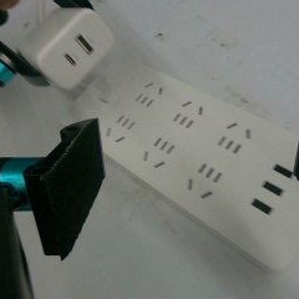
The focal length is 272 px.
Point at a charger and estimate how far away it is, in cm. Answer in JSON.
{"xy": [66, 47], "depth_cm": 18.5}
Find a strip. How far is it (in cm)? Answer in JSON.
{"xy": [195, 155], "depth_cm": 19.6}
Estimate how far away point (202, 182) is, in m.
0.186
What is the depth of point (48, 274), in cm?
21.0
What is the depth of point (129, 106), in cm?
23.0
